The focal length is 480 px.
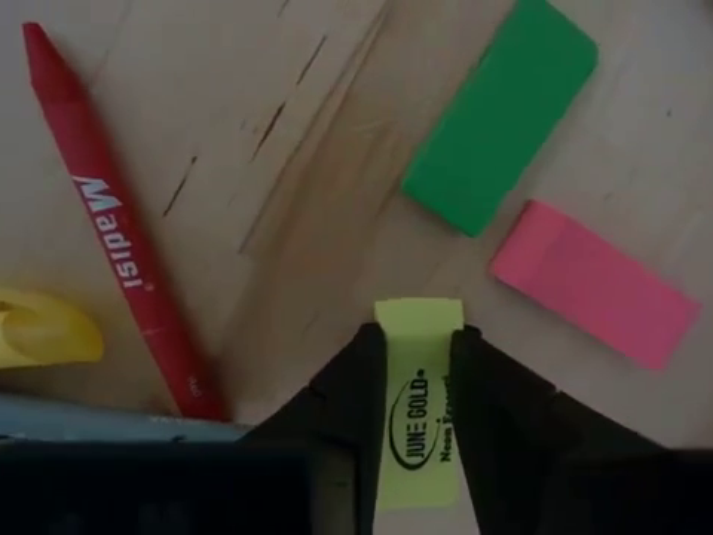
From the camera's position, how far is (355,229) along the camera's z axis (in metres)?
0.100

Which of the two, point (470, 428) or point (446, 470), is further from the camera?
point (446, 470)

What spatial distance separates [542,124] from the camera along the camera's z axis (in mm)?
97

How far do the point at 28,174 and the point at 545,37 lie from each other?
0.101 meters

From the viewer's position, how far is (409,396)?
103 millimetres

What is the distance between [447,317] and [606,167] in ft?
0.157

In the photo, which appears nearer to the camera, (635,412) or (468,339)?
(468,339)

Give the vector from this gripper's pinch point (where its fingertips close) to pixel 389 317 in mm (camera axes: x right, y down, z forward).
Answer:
(-8, -9, -6)

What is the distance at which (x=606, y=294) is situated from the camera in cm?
10.7

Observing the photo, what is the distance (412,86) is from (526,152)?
1.07 inches

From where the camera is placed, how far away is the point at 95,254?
0.095m

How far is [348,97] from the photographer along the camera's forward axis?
0.305 feet

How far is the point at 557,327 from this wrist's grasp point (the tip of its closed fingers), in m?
0.033

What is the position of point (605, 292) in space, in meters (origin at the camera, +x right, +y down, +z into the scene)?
(0.057, 0.006, 0.107)

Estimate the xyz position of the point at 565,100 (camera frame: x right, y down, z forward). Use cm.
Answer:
(4.3, -3.4, 9.7)

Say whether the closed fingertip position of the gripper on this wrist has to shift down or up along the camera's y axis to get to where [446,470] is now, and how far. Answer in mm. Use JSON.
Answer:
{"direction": "down", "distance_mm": 26}

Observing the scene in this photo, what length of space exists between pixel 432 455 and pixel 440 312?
0.032 metres

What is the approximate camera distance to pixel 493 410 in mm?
73

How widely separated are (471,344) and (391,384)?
0.020m

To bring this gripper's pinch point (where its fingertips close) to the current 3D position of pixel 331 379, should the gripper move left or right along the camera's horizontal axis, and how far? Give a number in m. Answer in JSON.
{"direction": "left", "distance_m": 0.019}

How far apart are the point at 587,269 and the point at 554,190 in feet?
0.063

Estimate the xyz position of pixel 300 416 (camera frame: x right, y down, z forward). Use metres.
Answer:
(-0.008, 0.021, 0.066)

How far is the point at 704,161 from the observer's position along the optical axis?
0.105 m

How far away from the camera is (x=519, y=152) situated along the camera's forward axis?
0.098m

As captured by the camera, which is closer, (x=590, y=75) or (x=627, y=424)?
(x=590, y=75)
